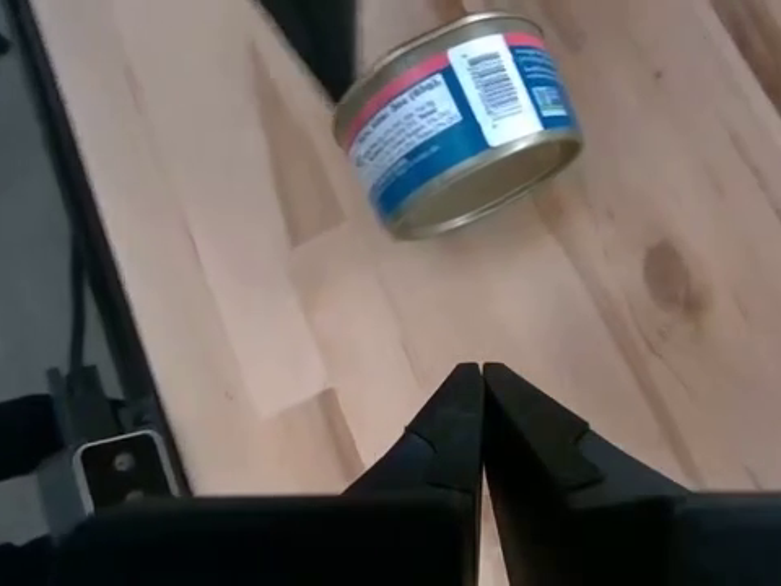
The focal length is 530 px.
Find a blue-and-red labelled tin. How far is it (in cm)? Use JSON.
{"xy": [456, 127], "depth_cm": 15.9}
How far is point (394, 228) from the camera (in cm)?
18.5
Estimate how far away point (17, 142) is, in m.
1.50
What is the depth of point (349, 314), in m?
0.25
